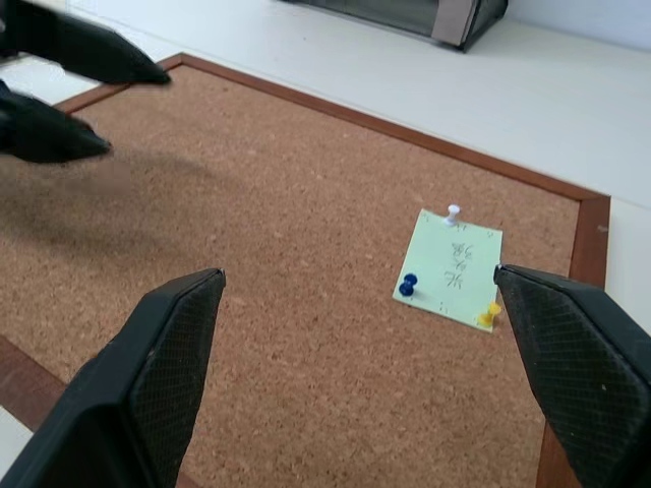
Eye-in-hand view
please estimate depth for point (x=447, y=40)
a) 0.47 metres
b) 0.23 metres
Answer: a
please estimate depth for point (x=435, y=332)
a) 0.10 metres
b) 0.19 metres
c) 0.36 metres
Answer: b
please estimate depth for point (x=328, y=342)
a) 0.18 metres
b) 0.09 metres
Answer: a
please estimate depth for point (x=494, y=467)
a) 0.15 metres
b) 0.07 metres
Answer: a
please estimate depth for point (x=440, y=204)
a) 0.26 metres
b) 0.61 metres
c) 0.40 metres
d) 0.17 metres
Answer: a
